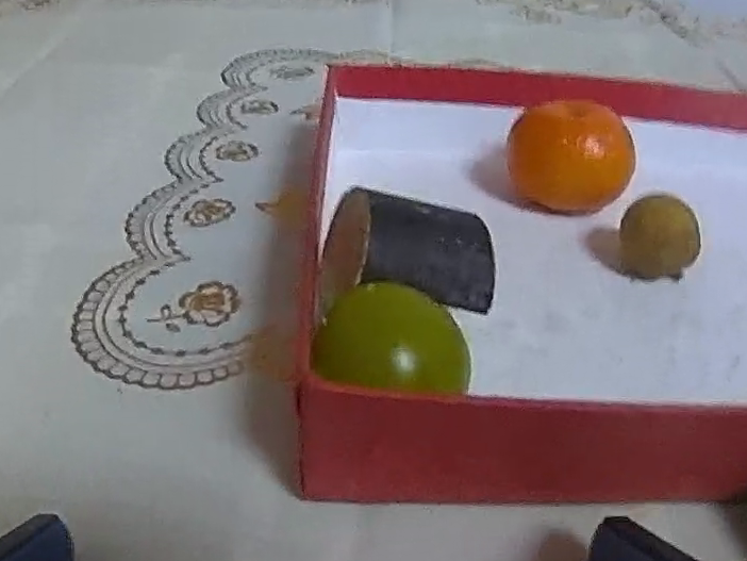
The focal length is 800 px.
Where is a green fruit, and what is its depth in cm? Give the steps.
Pixel: (382, 334)
Opposite edges: (320, 326), (467, 348)
Span in pixels = √((467 − 320)² + (348 − 326)²) = 149 px
Actual span ≈ 3.3 cm
Distance from the camera = focal length × actual span ÷ span in pixels = 800 × 3.3 ÷ 149 = 17.7 cm
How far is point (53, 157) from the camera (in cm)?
31.6
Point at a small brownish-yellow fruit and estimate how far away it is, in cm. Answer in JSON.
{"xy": [660, 229], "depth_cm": 22.8}
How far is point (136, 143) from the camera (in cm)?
32.5
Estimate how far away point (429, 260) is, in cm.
18.7
